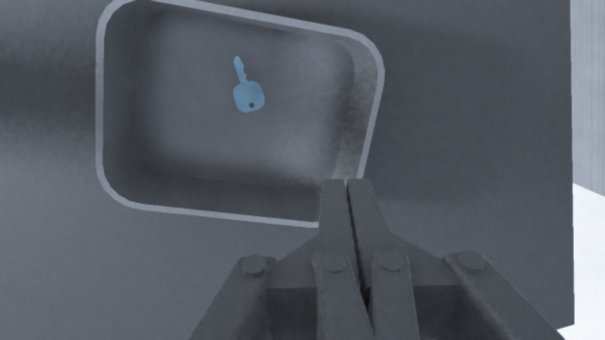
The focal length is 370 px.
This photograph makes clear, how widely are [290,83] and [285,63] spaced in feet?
0.051

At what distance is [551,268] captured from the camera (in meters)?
0.377

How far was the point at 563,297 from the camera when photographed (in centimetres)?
39.0

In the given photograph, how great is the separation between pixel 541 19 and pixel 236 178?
27.7 cm

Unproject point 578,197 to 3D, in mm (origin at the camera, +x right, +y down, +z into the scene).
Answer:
(893, 90, 1209)

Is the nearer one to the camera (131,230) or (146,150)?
(146,150)

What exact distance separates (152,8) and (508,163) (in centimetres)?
31.3

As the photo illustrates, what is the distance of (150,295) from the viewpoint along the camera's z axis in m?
0.338

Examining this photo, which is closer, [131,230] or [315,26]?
[315,26]

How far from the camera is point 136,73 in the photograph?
10.85 inches

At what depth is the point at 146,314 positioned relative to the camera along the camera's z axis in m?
0.344

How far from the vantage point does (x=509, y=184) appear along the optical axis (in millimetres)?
341

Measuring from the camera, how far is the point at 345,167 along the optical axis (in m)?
0.285

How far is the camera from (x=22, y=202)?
0.300 meters

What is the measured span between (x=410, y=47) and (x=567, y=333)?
1.586m

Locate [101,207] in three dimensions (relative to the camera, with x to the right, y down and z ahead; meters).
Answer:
(-0.166, 0.031, 0.308)

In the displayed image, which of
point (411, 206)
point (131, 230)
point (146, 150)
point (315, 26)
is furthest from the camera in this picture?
point (411, 206)
